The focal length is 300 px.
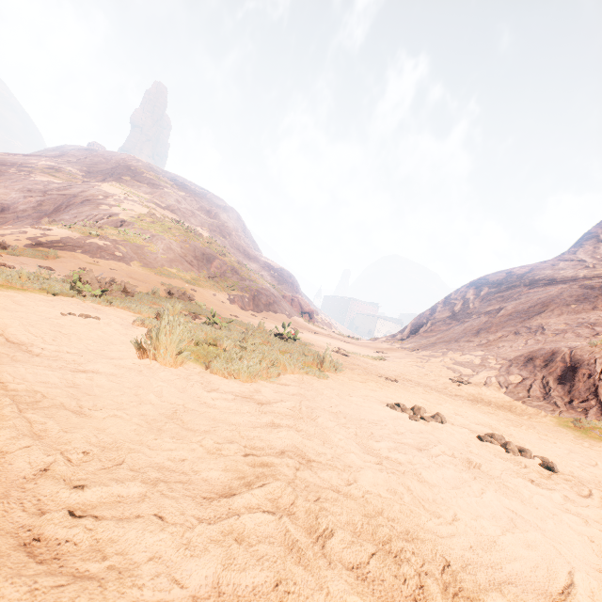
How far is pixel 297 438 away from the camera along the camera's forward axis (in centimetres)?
202

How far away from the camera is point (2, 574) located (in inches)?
28.4

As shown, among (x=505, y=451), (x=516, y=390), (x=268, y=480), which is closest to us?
(x=268, y=480)

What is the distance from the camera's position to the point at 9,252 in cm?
1191

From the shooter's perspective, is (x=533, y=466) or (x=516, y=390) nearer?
(x=533, y=466)

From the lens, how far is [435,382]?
8.63m

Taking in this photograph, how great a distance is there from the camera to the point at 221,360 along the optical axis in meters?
3.58

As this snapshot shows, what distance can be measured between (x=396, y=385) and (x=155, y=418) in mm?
5363

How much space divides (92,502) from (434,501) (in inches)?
67.0

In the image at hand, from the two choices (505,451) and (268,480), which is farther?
(505,451)

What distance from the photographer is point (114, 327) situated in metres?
4.01

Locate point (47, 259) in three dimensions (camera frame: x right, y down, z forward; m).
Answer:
(-11.59, -1.91, 13.77)

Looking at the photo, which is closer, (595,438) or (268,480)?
(268,480)

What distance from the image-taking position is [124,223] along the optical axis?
928 inches

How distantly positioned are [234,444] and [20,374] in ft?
4.58

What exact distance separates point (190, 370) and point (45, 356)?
113cm

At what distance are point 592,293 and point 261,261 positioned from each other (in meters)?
49.5

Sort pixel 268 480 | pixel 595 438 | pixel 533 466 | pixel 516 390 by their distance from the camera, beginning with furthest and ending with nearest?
pixel 516 390
pixel 595 438
pixel 533 466
pixel 268 480

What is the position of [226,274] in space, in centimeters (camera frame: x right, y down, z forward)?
(-669, -240, 2692)

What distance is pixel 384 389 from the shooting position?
5.18 m

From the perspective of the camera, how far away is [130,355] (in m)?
2.92

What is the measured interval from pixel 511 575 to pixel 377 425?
5.33ft

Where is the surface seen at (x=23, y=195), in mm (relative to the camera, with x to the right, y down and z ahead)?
(-29059, -11063, 31469)
